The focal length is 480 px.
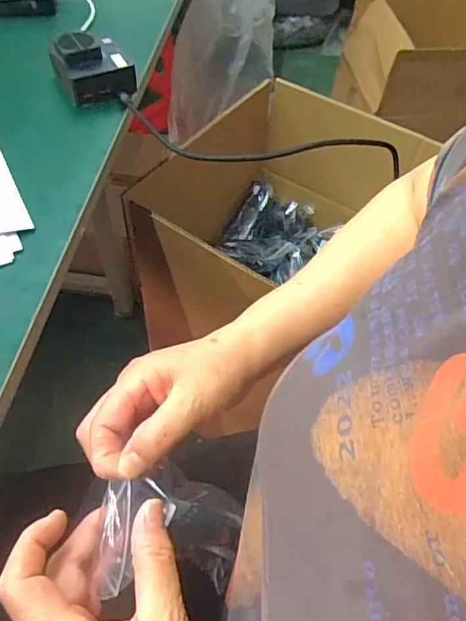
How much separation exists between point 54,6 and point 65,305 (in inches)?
27.65

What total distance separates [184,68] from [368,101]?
2.869 ft

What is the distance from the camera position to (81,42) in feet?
1.64

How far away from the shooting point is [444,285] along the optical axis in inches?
6.98

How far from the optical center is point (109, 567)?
290mm

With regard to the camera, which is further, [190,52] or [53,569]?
[190,52]

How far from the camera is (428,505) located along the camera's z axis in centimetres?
15.2

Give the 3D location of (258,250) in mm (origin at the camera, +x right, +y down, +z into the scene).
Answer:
(46, -107, 851)

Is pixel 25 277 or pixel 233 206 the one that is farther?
pixel 233 206

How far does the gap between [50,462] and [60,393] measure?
0.16m

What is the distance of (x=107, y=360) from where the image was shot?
1245 mm

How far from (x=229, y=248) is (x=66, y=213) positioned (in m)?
0.47

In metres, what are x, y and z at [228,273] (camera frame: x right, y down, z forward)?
(-0.005, -0.043, 0.568)

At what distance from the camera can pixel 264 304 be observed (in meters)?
0.36

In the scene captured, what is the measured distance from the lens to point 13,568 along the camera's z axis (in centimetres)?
25.5

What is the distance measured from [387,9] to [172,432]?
1511mm

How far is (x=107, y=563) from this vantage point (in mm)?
292

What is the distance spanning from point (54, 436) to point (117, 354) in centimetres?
24.5

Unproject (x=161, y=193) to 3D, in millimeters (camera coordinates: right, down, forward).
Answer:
(-135, -223, 915)

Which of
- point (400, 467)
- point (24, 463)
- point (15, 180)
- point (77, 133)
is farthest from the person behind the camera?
point (24, 463)

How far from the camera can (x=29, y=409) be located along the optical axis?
114.4cm

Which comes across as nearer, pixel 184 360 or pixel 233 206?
pixel 184 360

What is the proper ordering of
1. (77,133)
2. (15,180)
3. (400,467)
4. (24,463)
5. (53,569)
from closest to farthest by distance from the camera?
(400,467), (53,569), (15,180), (77,133), (24,463)
